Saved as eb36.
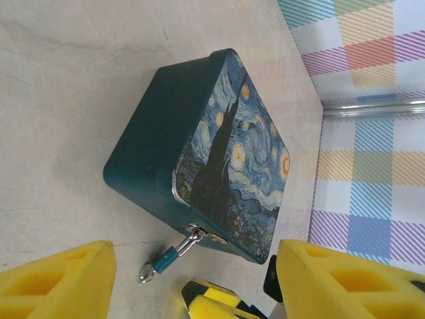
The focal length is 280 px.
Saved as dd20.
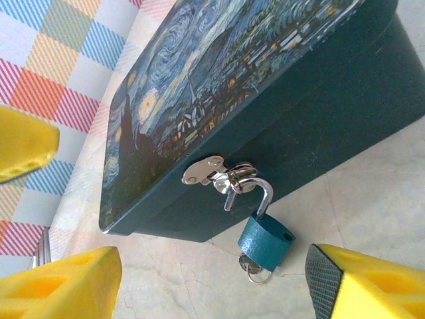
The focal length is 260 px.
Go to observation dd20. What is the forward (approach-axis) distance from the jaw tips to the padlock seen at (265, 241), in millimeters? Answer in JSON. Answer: {"estimate_mm": 34}
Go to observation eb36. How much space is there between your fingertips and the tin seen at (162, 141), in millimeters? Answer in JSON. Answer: {"estimate_mm": 107}
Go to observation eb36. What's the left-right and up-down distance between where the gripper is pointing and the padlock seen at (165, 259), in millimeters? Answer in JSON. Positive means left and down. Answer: {"left_mm": 25, "down_mm": 120}
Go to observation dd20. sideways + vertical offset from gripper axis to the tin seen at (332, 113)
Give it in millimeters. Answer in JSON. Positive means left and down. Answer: {"left_mm": -47, "down_mm": -44}
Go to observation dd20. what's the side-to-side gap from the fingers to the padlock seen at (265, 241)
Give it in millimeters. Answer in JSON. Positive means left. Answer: {"left_mm": -27}
